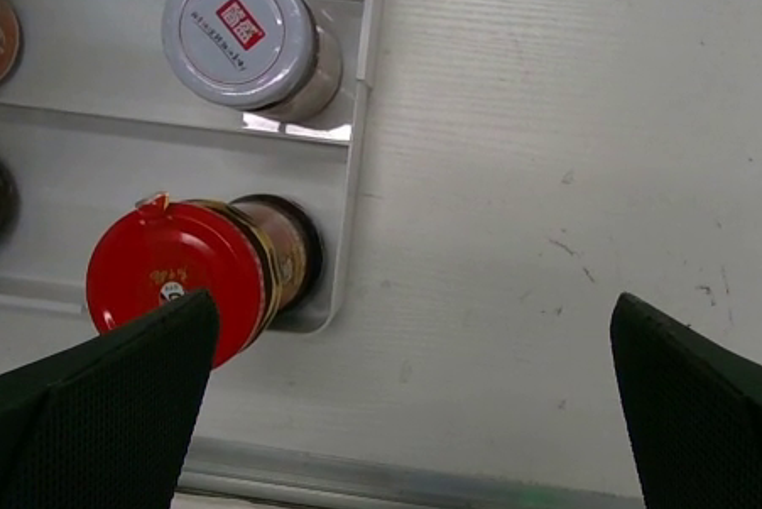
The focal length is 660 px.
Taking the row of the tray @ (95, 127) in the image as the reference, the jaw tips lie below it.
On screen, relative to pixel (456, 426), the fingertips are higher.
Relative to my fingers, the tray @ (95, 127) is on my left.
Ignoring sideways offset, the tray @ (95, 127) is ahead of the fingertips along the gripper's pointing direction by 19.9 centimetres.
